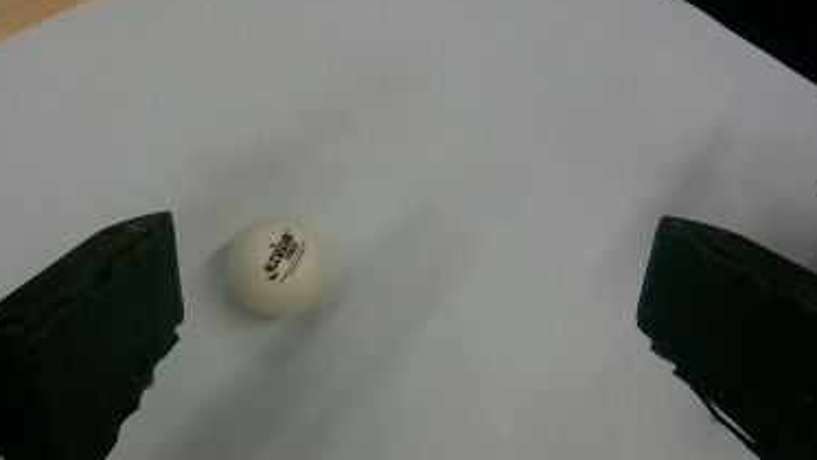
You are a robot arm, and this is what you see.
What would you say the width of the white ball is?
(A) 37 mm (B) 62 mm (C) 23 mm (D) 101 mm
Answer:
A
I'd like the distance from the camera to the white ball.
(A) 99 mm (B) 553 mm (C) 176 mm (D) 312 mm
Answer:
C
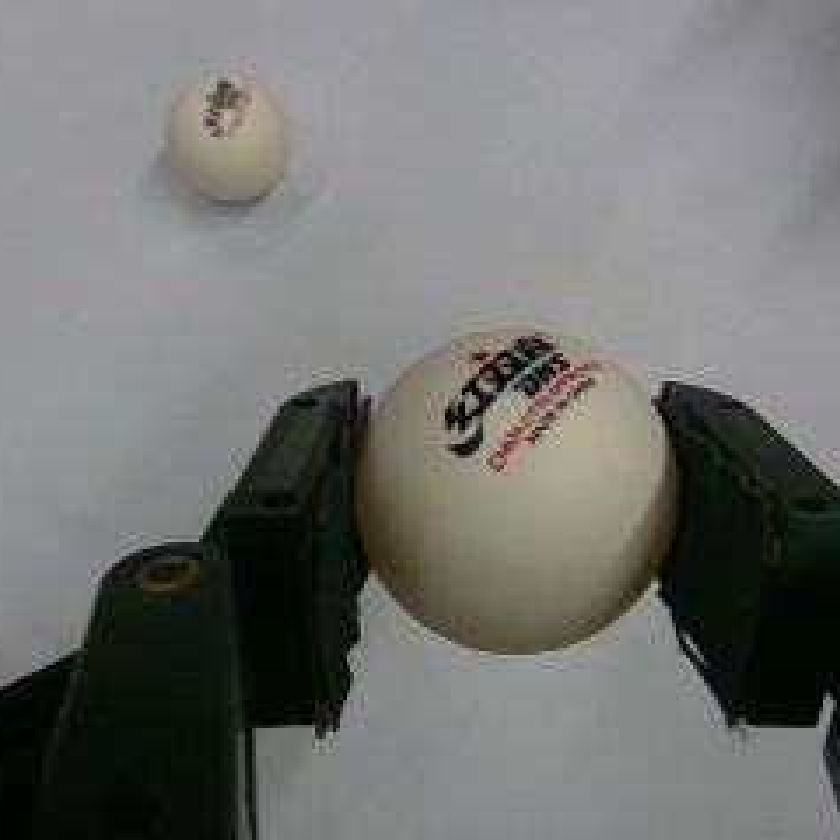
I'd like the distance from the camera to the white ball seen at <229, 124>.
(A) 418 mm (B) 235 mm (C) 74 mm (D) 132 mm
Answer:
B
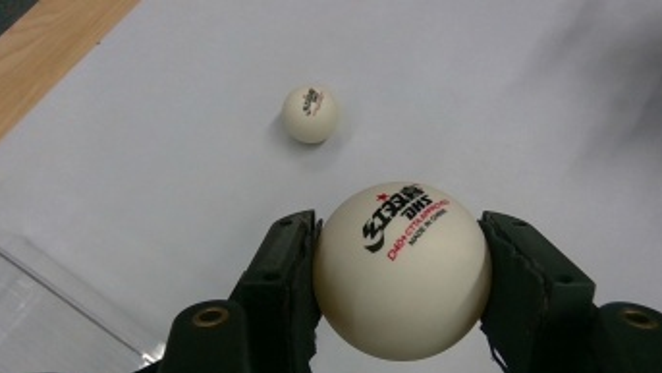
I'd like the distance from the camera to the white ball seen at <309, 109>.
(A) 279 mm (B) 551 mm
Answer:
A
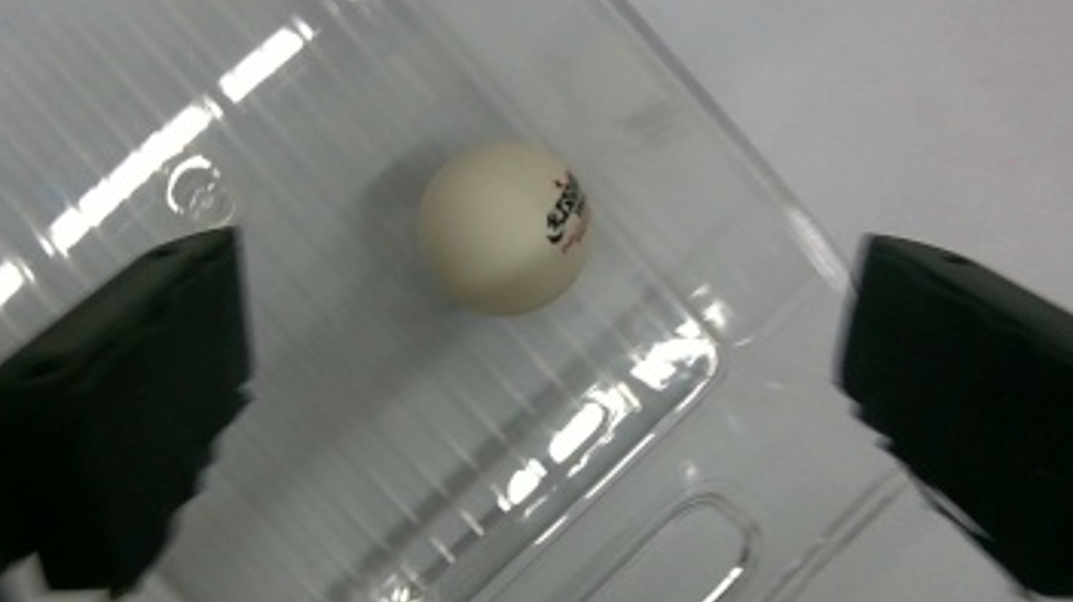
I'd like the distance from the camera to the white ball.
(A) 215 mm (B) 309 mm (C) 149 mm (D) 104 mm
Answer:
C
